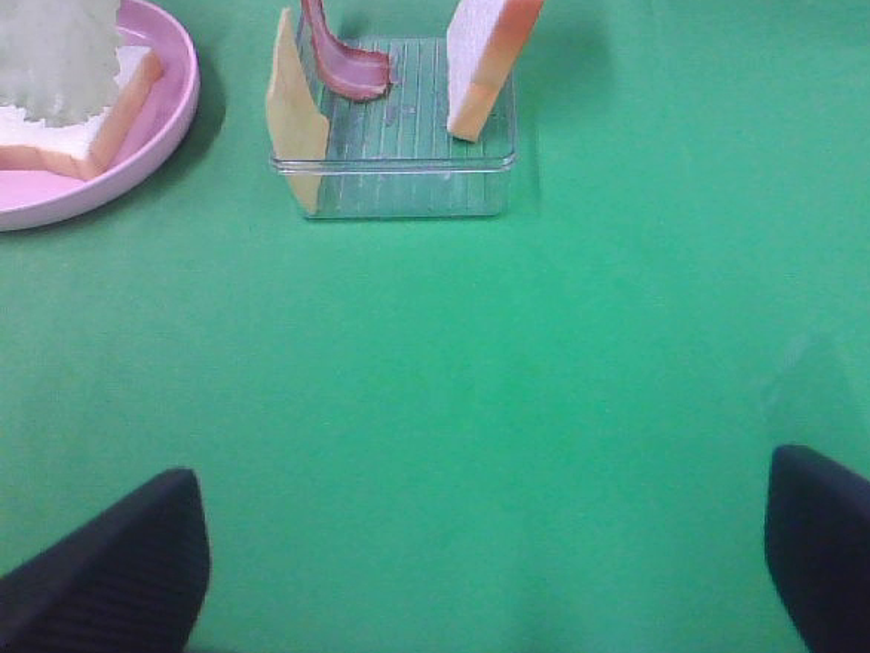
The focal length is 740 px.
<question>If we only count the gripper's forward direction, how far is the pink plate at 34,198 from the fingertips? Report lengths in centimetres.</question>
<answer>Around 33.9 cm to go.</answer>
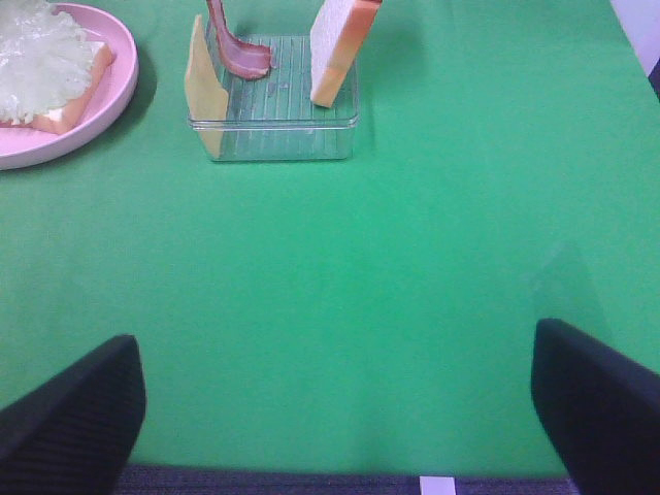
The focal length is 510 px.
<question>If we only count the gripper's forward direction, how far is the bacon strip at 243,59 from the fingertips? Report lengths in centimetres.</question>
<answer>Around 42.8 cm to go.</answer>
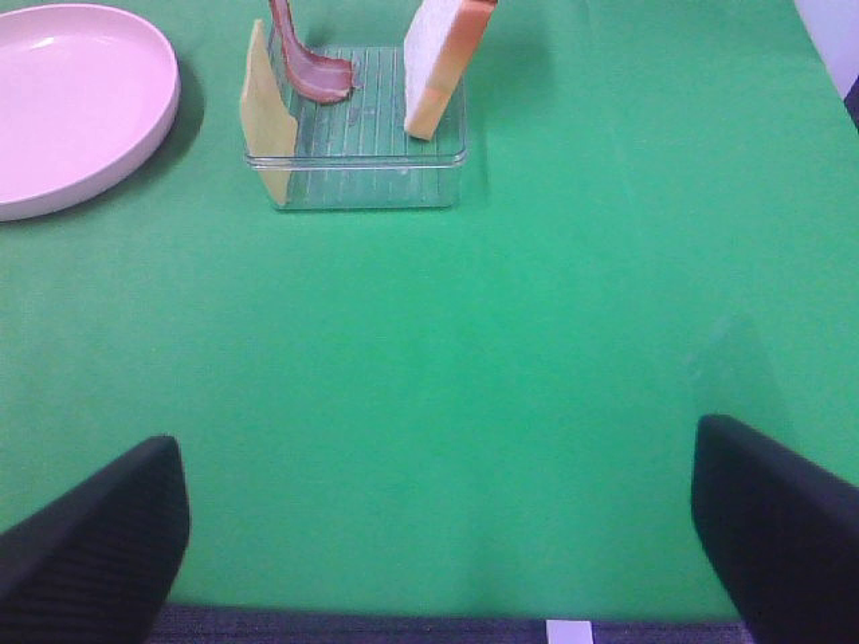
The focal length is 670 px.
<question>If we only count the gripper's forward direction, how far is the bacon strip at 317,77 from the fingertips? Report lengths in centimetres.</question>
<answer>Around 42.7 cm to go.</answer>
